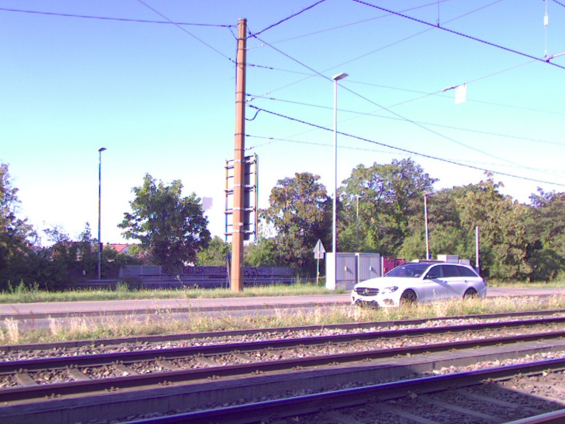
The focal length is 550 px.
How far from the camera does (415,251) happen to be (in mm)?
35770

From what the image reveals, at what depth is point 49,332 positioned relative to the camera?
330 inches

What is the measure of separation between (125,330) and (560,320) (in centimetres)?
1071

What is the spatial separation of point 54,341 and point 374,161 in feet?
190

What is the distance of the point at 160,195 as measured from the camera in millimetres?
36590

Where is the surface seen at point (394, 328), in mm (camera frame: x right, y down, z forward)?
(2155, 2203, 11098)

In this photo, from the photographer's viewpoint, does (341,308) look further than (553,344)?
Yes

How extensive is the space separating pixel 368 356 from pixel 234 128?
55.0 feet

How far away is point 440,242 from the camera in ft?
110

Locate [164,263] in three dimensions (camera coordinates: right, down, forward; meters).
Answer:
(-8.23, 3.44, 37.68)

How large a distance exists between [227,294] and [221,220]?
6.34 meters

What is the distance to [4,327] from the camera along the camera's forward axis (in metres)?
8.46

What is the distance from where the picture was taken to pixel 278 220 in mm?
49107

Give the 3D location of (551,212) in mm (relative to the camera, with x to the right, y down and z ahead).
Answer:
(31403, 239, 70489)

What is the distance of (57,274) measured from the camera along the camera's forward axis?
97.2 ft

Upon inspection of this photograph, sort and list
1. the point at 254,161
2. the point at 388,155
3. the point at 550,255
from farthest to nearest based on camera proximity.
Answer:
the point at 388,155
the point at 550,255
the point at 254,161

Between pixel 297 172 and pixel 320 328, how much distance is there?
38212 mm

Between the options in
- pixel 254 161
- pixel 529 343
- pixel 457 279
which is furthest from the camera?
pixel 254 161

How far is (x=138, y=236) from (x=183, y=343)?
2990 cm

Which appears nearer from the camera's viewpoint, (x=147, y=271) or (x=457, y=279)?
(x=457, y=279)

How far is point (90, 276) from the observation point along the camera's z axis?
32.1 meters

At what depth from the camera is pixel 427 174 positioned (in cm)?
6467

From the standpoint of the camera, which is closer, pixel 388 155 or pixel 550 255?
pixel 550 255
